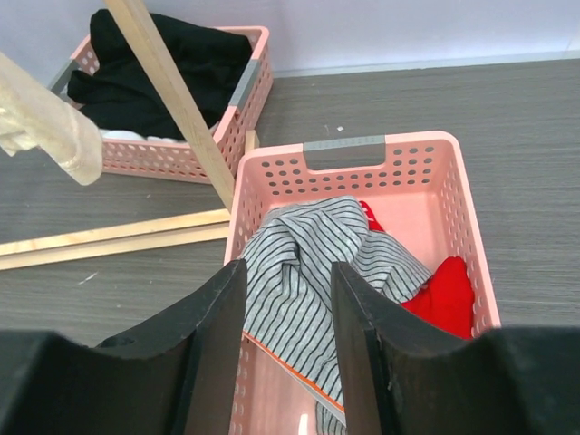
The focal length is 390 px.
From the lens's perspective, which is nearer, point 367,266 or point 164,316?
point 164,316

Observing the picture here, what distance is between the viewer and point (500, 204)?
0.406m

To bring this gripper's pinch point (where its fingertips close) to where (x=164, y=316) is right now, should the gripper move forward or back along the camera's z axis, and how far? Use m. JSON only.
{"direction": "back", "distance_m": 0.058}

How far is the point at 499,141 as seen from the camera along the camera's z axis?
44.7cm

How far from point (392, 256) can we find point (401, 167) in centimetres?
12.3

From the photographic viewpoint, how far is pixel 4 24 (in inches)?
24.03

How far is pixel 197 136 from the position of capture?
0.307m

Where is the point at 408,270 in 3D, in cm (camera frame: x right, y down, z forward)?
(9.2, 4.1, 30.4)

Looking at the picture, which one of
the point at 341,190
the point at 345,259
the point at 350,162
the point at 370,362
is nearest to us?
the point at 370,362

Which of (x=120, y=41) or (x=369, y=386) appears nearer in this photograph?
(x=369, y=386)

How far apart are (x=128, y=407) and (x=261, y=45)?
50.6cm

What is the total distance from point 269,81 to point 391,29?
0.591ft

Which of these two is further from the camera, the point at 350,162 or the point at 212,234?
the point at 212,234

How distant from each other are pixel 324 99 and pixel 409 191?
19.3 centimetres

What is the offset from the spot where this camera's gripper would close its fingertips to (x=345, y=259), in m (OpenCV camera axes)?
(0.045, 0.013, 0.154)

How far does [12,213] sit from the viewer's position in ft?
1.788

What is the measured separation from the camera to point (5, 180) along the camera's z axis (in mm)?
583

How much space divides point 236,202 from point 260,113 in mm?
211

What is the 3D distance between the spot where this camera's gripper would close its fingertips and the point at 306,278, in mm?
152

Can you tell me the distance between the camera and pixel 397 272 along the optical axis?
29.9cm

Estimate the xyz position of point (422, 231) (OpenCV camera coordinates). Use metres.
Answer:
(0.138, 0.015, 0.406)

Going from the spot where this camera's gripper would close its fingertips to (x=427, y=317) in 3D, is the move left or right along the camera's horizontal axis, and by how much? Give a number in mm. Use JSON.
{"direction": "right", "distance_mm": 109}

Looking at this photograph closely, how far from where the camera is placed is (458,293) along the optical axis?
307 millimetres

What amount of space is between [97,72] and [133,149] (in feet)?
0.620

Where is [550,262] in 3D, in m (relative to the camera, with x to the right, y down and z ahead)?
(0.248, 0.043, 0.366)

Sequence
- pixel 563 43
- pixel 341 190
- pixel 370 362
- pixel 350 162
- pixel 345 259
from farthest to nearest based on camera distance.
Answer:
1. pixel 563 43
2. pixel 341 190
3. pixel 350 162
4. pixel 345 259
5. pixel 370 362

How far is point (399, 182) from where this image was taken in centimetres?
41.7
